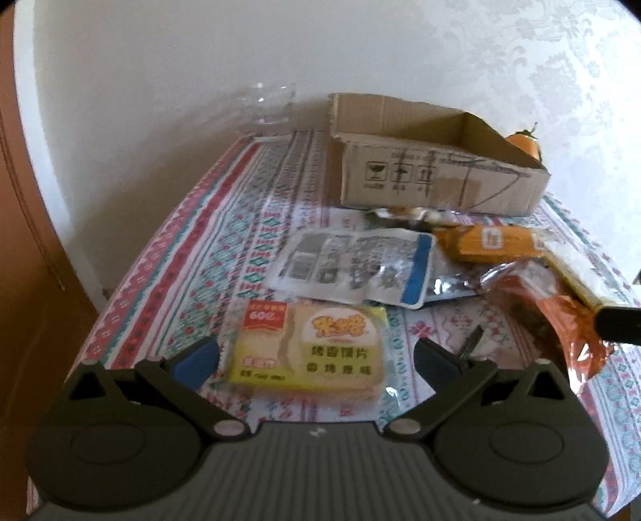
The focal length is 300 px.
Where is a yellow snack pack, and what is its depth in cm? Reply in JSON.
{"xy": [288, 346], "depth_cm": 15.0}
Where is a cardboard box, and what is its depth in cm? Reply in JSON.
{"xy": [397, 152], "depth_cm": 24.6}
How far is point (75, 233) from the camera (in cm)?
65.3
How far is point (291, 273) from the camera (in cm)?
21.8
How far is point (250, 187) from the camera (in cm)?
32.1
